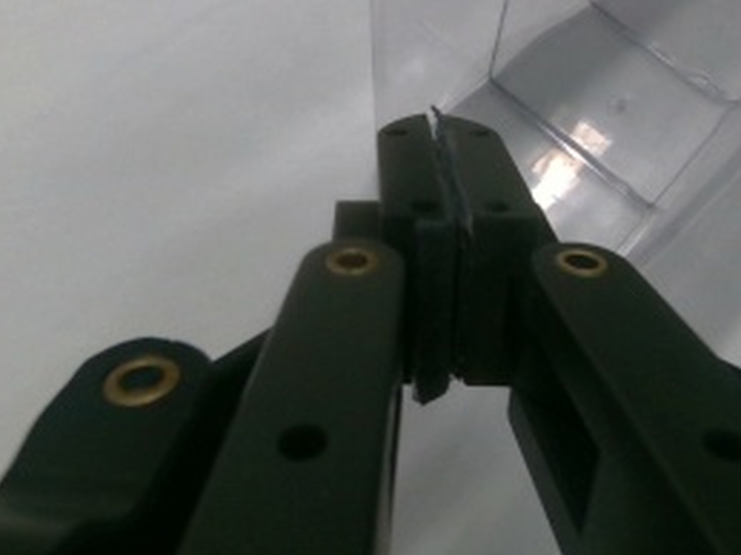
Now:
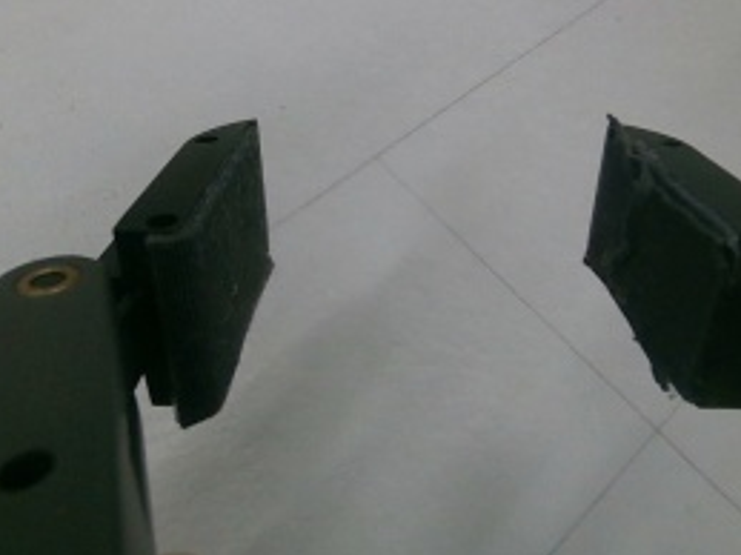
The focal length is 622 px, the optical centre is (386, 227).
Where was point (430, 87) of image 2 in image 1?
out of view
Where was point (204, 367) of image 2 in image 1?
on the gripper
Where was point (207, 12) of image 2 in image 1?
out of view
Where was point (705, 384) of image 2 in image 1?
on the gripper
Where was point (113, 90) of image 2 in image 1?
out of view
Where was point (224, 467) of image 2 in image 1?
out of view
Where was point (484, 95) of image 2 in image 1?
out of view
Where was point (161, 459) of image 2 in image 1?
out of view
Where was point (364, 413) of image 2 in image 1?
out of view
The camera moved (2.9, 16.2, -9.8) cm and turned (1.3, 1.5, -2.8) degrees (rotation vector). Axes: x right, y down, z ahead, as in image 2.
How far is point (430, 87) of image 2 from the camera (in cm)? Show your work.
In image 1: out of view, so can't triangulate
Estimated depth ≈ 17.6 cm
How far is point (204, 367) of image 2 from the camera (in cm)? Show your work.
In image 1: it moves with the camera, so can't triangulate
Estimated depth ≈ 8.4 cm
